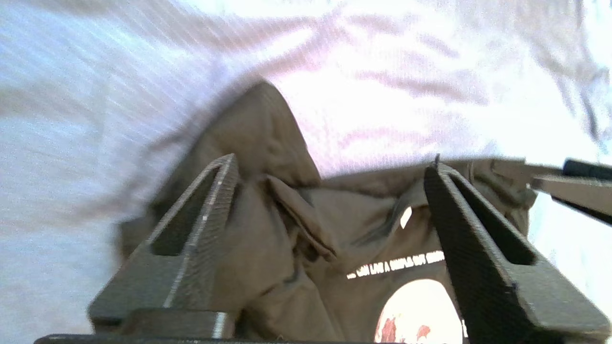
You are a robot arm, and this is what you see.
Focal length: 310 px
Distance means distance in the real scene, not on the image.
how far away is point 387,306 from point 344,218 -> about 9.9 cm
how far away is point 400,295 from point 451,309 -> about 7.5 cm
how far away is point 391,209 from point 416,327 -> about 12.0 cm
How far from the camera would you say point 451,309 is? -> about 33.0 cm
Need depth of point 387,306 from the camera. -> about 29.2 cm
Estimate the distance between the camera and point 402,308. -> about 30.0 cm
Depth to point 416,327, please. -> about 30.6 cm
